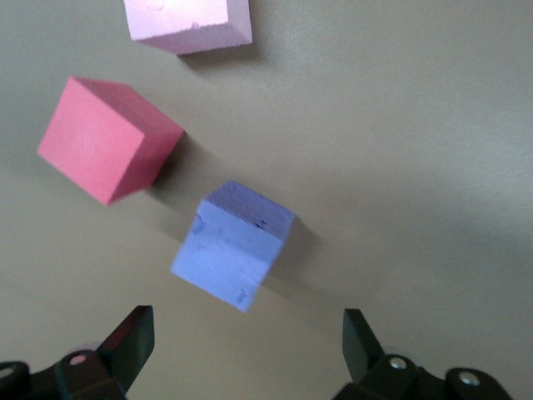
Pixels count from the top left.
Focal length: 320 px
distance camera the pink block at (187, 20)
about 17.7 centimetres

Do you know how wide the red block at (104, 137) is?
about 8.3 centimetres

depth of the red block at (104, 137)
about 20.5 centimetres

